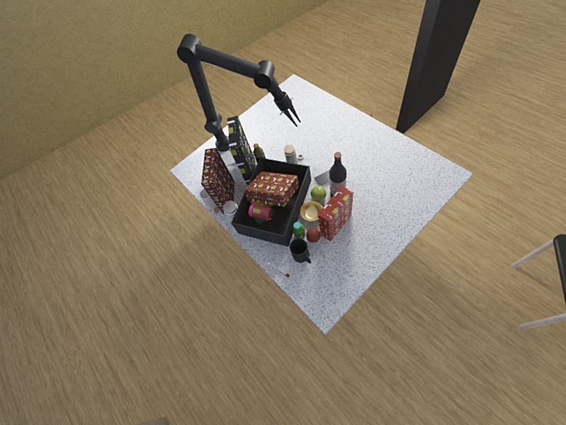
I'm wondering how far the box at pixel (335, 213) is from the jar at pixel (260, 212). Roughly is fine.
About 0.3 m
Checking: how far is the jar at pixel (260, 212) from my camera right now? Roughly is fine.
About 1.3 m
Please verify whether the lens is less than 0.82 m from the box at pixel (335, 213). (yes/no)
No
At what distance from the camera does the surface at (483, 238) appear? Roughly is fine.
About 2.0 m
